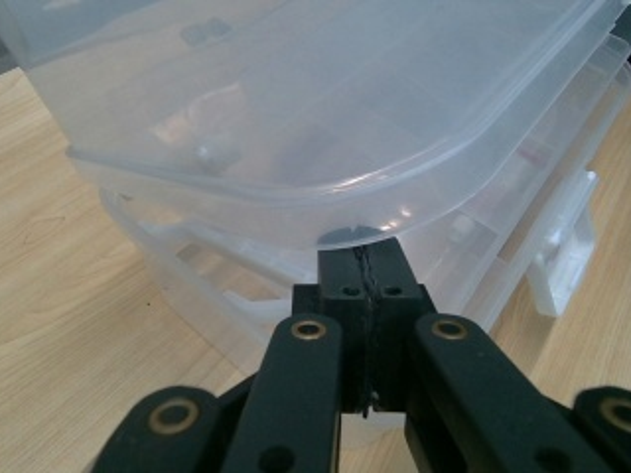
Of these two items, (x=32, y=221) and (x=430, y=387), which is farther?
(x=32, y=221)

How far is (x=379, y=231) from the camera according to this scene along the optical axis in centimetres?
10.4

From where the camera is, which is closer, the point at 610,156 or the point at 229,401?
the point at 229,401

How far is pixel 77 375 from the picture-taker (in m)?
0.247

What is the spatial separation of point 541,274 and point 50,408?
27.5cm

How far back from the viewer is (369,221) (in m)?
0.102

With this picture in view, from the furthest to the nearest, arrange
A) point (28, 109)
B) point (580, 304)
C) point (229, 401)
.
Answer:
point (28, 109) > point (580, 304) > point (229, 401)

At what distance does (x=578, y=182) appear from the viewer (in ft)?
0.747

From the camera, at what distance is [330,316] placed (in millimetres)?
82

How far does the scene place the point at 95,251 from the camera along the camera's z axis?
0.296 metres

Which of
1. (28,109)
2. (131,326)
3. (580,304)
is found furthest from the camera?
(28,109)

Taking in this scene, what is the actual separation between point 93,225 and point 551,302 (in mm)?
301

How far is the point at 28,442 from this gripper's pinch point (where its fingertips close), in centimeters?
22.2

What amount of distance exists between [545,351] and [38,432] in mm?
304

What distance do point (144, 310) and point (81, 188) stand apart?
0.123 metres

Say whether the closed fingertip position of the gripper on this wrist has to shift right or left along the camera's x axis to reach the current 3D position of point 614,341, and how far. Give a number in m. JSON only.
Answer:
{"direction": "right", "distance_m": 0.190}

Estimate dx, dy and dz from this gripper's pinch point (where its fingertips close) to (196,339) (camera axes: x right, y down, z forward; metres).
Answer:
(-0.082, 0.057, 0.151)

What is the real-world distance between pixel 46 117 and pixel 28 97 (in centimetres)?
3.5

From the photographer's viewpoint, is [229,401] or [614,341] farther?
[614,341]

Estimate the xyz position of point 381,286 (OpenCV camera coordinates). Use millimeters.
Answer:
(13, 10, 84)

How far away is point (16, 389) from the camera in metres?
0.240

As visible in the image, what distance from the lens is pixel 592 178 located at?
0.228 m

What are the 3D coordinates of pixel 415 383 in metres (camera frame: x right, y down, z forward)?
(0.018, 0.026, 0.077)

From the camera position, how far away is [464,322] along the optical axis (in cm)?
7.5

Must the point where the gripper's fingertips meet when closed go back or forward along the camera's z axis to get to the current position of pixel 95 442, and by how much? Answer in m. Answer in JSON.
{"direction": "forward", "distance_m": 0.114}

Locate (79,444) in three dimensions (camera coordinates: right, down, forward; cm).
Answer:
(-12.7, 11.2, 22.6)

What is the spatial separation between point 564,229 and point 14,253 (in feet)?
1.114
